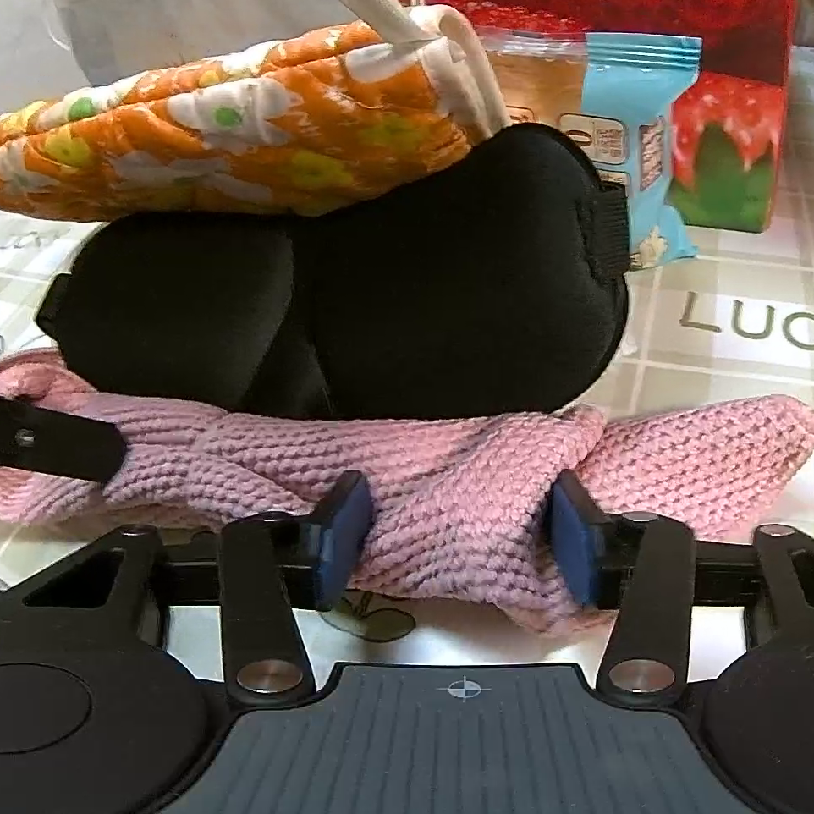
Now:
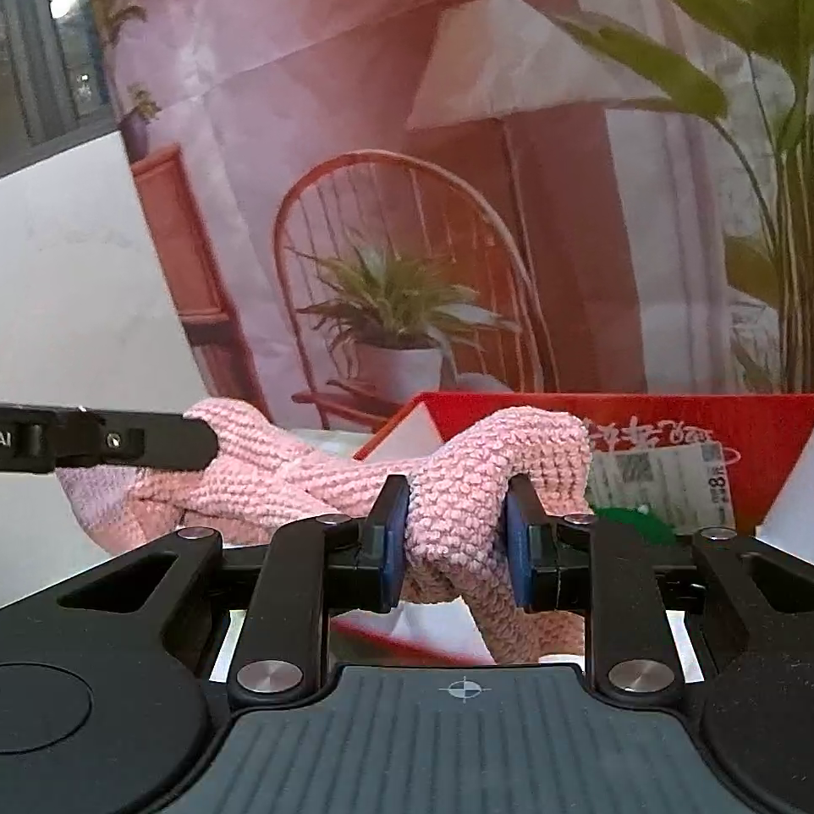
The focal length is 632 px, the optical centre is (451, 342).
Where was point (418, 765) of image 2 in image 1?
on the gripper
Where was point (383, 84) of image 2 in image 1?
out of view
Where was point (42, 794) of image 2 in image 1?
on the gripper
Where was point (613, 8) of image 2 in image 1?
out of view
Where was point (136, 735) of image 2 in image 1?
on the gripper
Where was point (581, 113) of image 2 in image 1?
out of view
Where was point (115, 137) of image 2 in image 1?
out of view
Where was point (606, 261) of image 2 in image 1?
out of view
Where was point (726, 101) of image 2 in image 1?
out of view
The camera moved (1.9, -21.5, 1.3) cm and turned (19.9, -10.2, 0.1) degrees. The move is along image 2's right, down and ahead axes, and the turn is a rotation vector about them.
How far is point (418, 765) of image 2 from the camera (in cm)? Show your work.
Match in image 1: it moves with the camera, so can't triangulate
Estimated depth ≈ 4.5 cm
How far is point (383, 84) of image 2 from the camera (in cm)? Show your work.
Match in image 1: out of view, so can't triangulate
Estimated depth ≈ 67.3 cm
